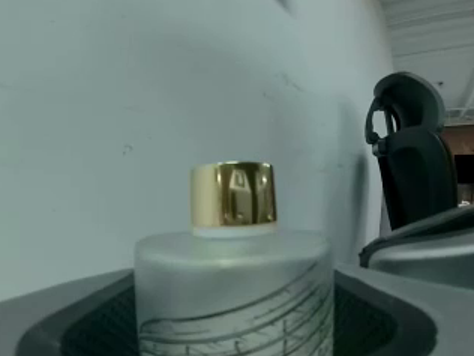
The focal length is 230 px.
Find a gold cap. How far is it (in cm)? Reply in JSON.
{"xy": [233, 194], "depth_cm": 6.8}
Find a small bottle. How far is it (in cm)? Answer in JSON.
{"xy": [237, 344], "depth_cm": 5.2}
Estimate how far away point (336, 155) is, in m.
0.516
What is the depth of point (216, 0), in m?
0.246
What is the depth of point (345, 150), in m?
0.569
